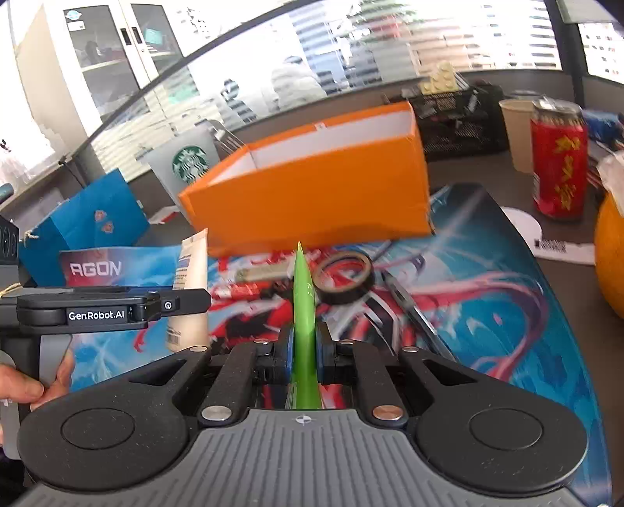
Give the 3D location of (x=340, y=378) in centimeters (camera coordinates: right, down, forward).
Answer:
(1.3, 4.0, 9.2)

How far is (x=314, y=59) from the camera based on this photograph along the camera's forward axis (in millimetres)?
468

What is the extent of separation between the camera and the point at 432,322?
0.191 meters

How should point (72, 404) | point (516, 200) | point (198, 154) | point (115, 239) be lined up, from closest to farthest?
point (72, 404)
point (516, 200)
point (198, 154)
point (115, 239)

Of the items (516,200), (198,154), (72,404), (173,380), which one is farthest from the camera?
(198,154)

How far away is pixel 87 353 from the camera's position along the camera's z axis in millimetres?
319

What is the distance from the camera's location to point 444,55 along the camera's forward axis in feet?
1.266

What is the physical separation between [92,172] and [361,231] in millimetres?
1050

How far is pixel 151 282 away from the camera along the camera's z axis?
1.374 ft

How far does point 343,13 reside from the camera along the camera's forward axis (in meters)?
0.391

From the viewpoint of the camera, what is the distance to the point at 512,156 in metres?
0.312

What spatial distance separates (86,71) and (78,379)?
116.2 cm

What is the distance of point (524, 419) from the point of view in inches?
1.70

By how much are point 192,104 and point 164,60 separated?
0.938 meters

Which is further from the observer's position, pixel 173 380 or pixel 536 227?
pixel 536 227

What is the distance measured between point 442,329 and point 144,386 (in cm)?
18.5

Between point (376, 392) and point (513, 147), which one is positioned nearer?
point (376, 392)

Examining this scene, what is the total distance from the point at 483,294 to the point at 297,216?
0.193m

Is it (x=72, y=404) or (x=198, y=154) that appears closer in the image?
(x=72, y=404)

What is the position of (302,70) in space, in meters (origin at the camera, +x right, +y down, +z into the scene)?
(0.004, -0.372, 0.489)

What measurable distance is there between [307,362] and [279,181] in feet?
0.677

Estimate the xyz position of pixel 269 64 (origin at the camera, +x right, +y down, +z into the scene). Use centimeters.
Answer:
(-6.2, -39.7, 49.5)

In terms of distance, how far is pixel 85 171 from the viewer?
2.777ft
